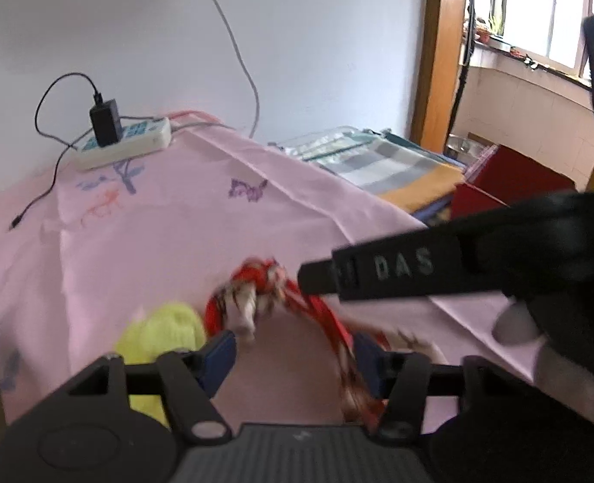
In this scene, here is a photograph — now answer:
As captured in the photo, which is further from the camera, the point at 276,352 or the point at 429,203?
the point at 429,203

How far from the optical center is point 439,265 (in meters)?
0.073

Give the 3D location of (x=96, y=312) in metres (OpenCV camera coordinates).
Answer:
(-0.156, 0.053, 0.210)

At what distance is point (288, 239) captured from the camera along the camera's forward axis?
0.929 ft

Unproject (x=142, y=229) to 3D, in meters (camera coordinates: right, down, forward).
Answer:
(-0.158, -0.014, 0.302)

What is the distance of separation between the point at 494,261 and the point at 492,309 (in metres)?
0.197

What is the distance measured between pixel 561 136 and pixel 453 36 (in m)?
1.268

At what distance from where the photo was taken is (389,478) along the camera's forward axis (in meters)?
0.043

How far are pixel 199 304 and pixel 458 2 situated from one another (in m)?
1.492

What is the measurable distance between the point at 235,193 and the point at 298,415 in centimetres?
24.9

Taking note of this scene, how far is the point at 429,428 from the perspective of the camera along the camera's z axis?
14.7cm

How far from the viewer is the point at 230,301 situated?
20.8 cm

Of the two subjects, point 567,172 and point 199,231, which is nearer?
point 199,231

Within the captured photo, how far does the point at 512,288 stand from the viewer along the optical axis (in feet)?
0.193

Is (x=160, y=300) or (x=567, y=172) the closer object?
(x=160, y=300)

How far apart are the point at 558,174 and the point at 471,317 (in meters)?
0.467

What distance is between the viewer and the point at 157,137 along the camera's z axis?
1.470 feet

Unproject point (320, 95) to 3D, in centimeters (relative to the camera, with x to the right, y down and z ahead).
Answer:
(6.5, -41.4, 84.2)

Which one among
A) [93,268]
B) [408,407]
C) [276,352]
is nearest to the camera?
[408,407]

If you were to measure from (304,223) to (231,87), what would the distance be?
1.641 ft

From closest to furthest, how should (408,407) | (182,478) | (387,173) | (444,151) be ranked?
(182,478) < (408,407) < (387,173) < (444,151)

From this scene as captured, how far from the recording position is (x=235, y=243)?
281 millimetres

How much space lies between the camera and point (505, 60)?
1.590 metres
